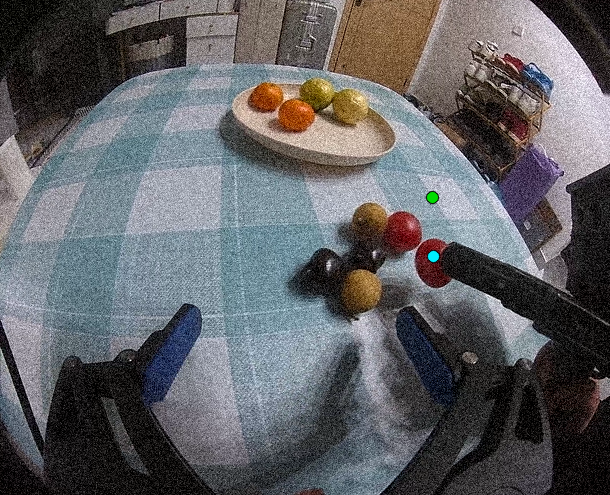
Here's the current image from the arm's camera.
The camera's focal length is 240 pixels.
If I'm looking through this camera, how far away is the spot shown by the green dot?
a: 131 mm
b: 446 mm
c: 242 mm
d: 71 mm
c
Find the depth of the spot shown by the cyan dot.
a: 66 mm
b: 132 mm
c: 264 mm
b
